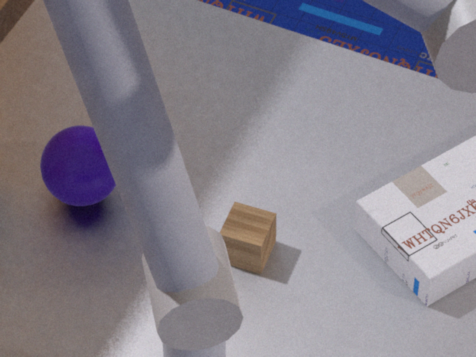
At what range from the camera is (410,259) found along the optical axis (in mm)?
1370

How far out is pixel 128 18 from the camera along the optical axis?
969mm

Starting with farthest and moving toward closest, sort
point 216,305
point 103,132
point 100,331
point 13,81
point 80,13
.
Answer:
1. point 13,81
2. point 100,331
3. point 216,305
4. point 103,132
5. point 80,13

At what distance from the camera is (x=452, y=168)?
56.24 inches

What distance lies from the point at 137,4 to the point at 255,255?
330 mm

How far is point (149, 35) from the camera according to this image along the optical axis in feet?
5.192

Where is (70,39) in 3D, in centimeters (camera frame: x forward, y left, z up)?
(96.2, 9.3, 7.7)

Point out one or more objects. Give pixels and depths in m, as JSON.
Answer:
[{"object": "ball", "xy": [76, 167], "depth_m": 1.404}]

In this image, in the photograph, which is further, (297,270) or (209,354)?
(297,270)

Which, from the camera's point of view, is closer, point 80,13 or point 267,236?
point 80,13

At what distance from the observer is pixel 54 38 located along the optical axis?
5.186 ft

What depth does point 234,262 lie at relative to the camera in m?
1.408

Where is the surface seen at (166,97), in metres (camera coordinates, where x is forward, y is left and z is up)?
(1.533, 0.063, 0.072)

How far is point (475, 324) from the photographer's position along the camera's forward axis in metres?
1.372

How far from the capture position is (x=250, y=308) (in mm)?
1384

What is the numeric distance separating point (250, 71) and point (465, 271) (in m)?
0.294

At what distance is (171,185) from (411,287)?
14.81 inches

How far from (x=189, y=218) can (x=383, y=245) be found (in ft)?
1.091
